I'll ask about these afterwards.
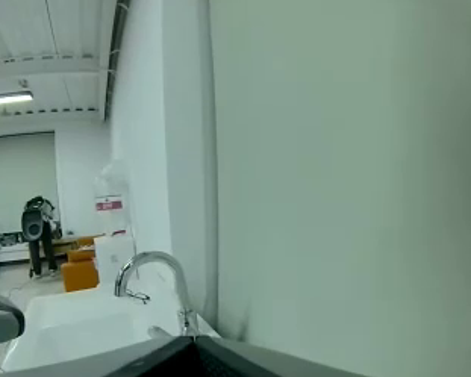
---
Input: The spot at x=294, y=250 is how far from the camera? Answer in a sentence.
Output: Judging by eye, the spot at x=294, y=250 is 46.0 centimeters from the camera.
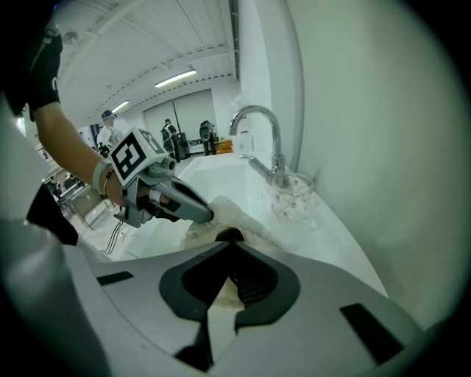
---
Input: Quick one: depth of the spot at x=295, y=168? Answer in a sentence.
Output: The distance between the lens and the spot at x=295, y=168 is 61.5 centimeters.
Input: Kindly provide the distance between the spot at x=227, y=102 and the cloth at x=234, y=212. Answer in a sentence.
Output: The actual distance between the spot at x=227, y=102 and the cloth at x=234, y=212 is close to 488.8 centimeters.
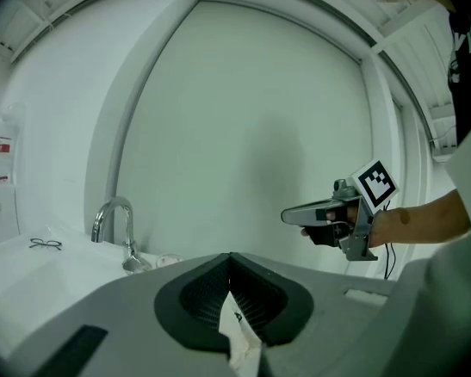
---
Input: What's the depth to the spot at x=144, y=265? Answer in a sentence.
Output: The spot at x=144, y=265 lies at roughly 27.0 centimeters from the camera.
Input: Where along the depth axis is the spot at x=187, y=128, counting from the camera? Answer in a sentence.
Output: The spot at x=187, y=128 sits 49.9 centimeters from the camera.
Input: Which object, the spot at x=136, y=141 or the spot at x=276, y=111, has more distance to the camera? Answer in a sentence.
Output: Between the spot at x=276, y=111 and the spot at x=136, y=141, the one that lies farther from the camera is the spot at x=276, y=111.
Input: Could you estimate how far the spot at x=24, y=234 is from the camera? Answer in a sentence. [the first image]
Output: The range from the camera to the spot at x=24, y=234 is 250.8 centimeters.
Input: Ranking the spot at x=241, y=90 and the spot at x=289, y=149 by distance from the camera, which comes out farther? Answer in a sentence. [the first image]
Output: Of the spot at x=241, y=90 and the spot at x=289, y=149, the one sitting further away is the spot at x=241, y=90.
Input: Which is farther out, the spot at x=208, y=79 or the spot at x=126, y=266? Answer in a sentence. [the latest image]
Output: Between the spot at x=208, y=79 and the spot at x=126, y=266, the greater distance from the camera belongs to the spot at x=208, y=79.
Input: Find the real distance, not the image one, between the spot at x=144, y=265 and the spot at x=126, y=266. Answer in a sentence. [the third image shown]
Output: The distance from the spot at x=144, y=265 to the spot at x=126, y=266 is 6.0 centimeters.
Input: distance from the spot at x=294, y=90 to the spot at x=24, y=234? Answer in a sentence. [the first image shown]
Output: The spot at x=294, y=90 and the spot at x=24, y=234 sit about 390.6 centimeters from each other.
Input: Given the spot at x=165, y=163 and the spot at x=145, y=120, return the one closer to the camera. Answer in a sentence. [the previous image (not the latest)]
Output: Of the spot at x=165, y=163 and the spot at x=145, y=120, nearest the camera position is the spot at x=165, y=163.
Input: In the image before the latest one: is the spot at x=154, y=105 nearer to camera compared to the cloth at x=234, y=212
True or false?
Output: False.
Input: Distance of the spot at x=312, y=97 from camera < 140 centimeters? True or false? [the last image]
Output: True.
